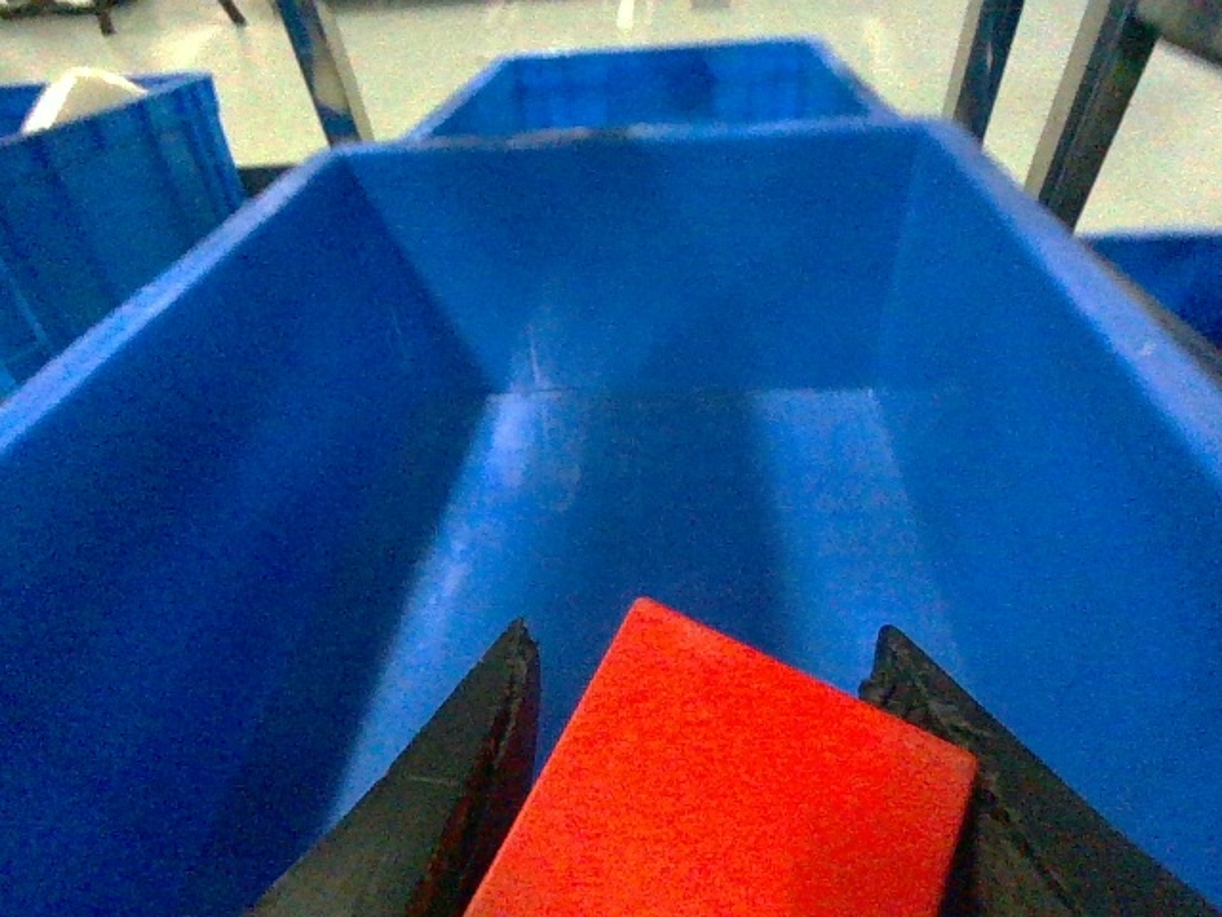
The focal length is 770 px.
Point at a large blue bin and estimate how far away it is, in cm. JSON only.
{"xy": [745, 81], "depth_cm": 76.2}
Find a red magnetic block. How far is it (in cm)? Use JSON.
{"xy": [715, 784], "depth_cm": 6.7}
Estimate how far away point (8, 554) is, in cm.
21.7
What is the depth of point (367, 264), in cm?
44.1
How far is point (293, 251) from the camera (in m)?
0.373
